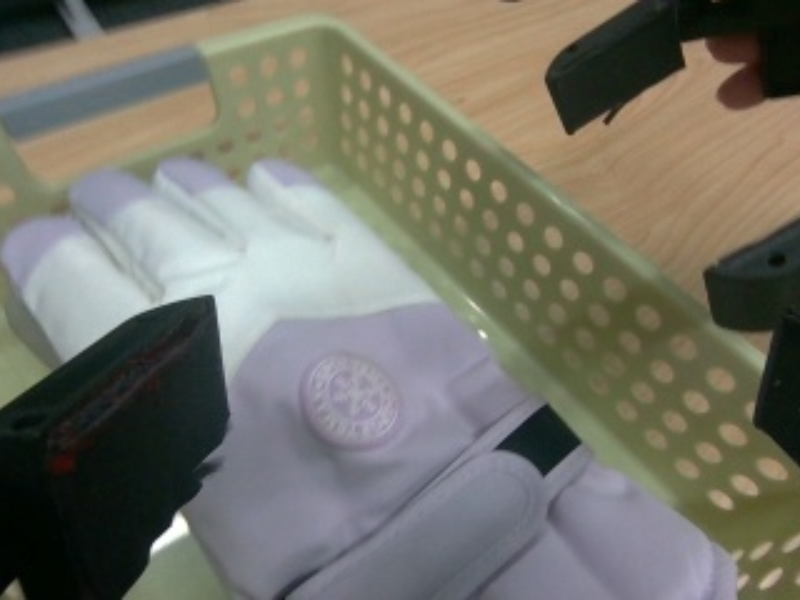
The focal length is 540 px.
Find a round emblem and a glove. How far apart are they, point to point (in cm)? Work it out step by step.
Round emblem: pixel (348, 396), depth ≈ 15.2 cm
Glove: pixel (408, 483), depth ≈ 14.4 cm
Offset in the image plane ≈ 2.8 cm
Depth offset = 15.2 − 14.4 = 0.8 cm
Distance = √(offset in the image plane² + depth offset²) = √(2.8² + 0.8²) = 2.9 cm
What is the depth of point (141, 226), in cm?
18.0
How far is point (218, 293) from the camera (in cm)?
16.3
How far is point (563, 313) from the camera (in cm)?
22.0
